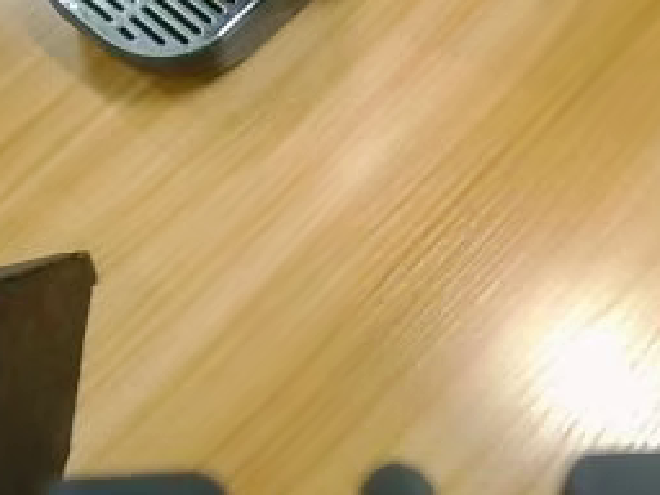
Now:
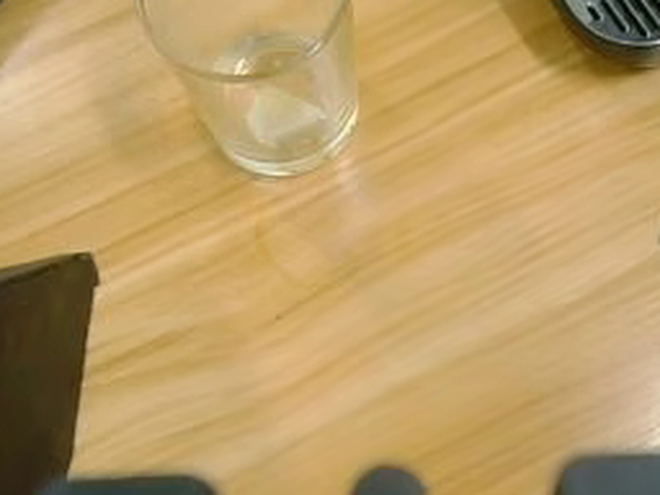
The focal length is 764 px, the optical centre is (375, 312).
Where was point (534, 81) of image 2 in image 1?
[104, 120]
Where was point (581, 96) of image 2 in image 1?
[160, 122]
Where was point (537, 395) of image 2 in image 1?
[201, 458]
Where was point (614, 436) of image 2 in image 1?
[296, 471]
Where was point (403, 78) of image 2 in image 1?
out of view
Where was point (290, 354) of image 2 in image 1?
out of view
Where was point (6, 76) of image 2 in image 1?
out of view
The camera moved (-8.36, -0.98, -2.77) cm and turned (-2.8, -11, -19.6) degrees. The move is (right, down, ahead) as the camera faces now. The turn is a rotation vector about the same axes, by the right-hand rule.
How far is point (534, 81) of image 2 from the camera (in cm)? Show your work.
Same point in image 1: (104, 120)
Lens distortion: small
With the camera's turn undone = (104, 120) rotated by (2.8, 11, 19.6) degrees = (338, 35)
Parallax in x = 338 − 534 = -196 px
Pixels from centre = 338 − 375 = -37 px
Depth = (focal length × move right − pixels from centre × move ahead) ÷ parallax = (764 × (-8.36) − (-37) × (-2.77)) ÷ (-196) = (-6387.04 − 102.49) ÷ (-196) = -6489.53 ÷ (-196) = 33.1 cm
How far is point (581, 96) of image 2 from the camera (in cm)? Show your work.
Same point in image 1: (160, 122)
Lens distortion: small
With the camera's turn undone = (160, 122) rotated by (2.8, 11, 19.6) degrees = (388, 52)
Parallax in x = 388 − 581 = -193 px
Pixels from centre = 388 − 375 = 13 px
Depth = (focal length × move right − pixels from centre × move ahead) ÷ parallax = (764 × (-8.36) − 13 × (-2.77)) ÷ (-193) = (-6387.04 − (-36.01)) ÷ (-193) = -6351.03 ÷ (-193) = 32.9 cm
